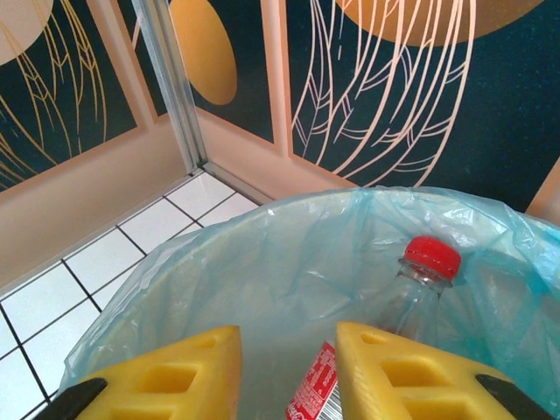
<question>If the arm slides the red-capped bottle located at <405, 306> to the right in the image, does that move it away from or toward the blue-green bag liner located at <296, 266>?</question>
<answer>Away from.</answer>
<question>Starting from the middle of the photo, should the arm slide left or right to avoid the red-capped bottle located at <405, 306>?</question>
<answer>Left.</answer>
